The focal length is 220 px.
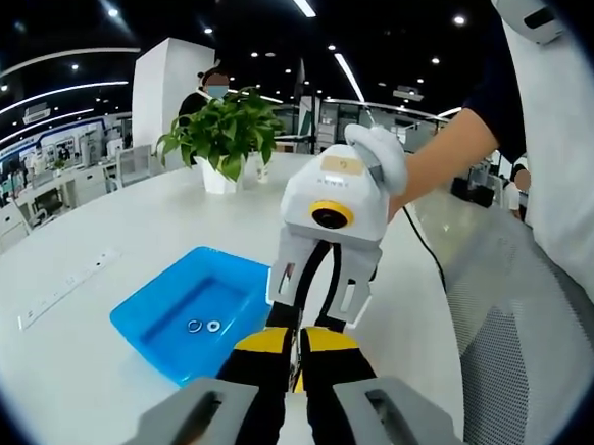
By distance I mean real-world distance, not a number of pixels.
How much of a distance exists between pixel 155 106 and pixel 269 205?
3.048m

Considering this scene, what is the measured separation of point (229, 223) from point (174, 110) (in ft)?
9.956

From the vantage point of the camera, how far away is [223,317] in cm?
22.8

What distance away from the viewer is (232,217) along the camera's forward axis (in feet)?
1.640

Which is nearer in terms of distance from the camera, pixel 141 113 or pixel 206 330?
pixel 206 330

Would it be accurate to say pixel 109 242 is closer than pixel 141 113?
Yes

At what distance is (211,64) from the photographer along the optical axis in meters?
2.754

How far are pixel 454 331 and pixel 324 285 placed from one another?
0.206m

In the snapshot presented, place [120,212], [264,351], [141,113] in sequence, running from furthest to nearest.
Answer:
[141,113], [120,212], [264,351]

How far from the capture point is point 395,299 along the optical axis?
0.893ft

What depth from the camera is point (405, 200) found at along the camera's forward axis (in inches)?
8.71

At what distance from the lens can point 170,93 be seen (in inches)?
90.01

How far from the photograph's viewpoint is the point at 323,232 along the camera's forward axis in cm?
15.5

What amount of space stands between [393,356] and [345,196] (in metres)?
0.191

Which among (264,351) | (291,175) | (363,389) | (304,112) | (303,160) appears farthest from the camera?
(304,112)

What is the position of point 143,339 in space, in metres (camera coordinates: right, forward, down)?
(-0.175, 0.172, 0.132)

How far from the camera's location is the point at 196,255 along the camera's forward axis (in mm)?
267

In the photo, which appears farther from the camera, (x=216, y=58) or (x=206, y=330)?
(x=216, y=58)

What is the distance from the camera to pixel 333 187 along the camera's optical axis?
119mm

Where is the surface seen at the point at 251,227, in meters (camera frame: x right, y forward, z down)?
(-0.098, 0.458, 0.010)

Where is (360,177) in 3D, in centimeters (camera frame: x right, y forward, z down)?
(3.7, 11.8, -2.6)

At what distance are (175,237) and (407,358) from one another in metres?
0.450

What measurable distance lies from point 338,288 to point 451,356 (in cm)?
19.0
